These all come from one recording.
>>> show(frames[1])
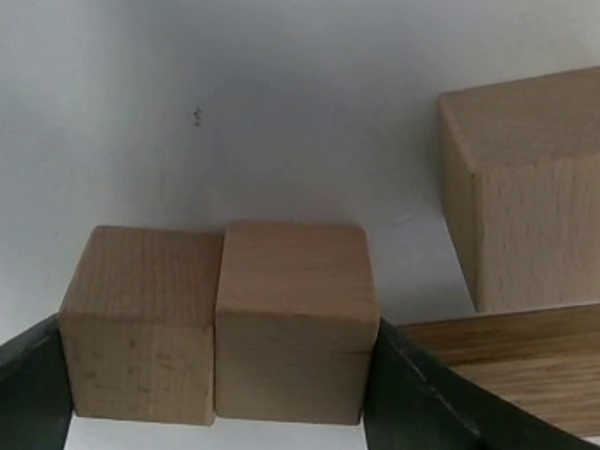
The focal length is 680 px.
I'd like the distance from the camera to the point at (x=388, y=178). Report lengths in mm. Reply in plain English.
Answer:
It's 141mm away.
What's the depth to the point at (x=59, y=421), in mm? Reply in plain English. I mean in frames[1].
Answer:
The depth is 131mm.
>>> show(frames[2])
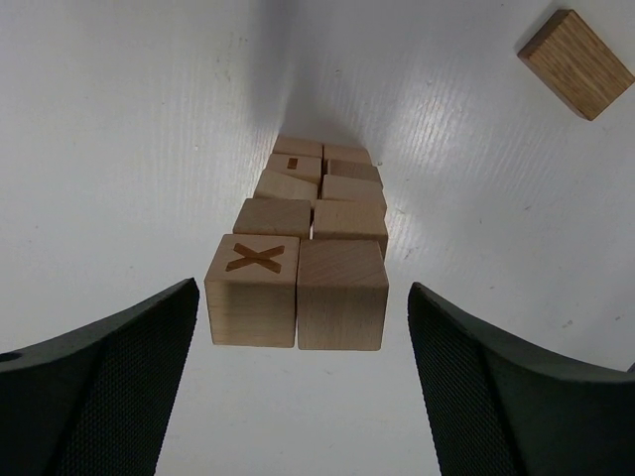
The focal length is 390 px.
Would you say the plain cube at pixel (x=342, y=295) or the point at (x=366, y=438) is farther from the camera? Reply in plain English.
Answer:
Probably the point at (x=366, y=438).
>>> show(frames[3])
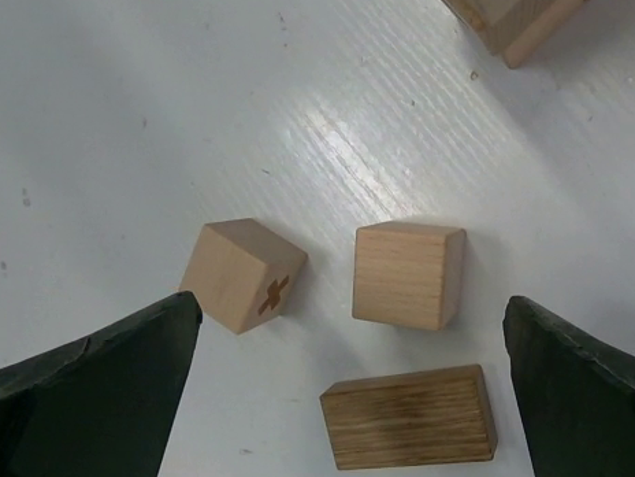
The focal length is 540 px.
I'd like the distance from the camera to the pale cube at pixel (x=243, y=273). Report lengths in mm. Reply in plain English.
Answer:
Estimated at 191mm.
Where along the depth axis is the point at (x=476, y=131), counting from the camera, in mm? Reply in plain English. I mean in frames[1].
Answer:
Around 117mm.
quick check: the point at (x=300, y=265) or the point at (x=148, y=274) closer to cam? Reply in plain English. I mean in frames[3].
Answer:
That would be the point at (x=300, y=265).
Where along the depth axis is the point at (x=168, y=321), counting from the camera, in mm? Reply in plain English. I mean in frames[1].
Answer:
About 124mm.
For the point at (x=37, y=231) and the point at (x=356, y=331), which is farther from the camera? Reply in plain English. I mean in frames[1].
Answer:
the point at (x=37, y=231)
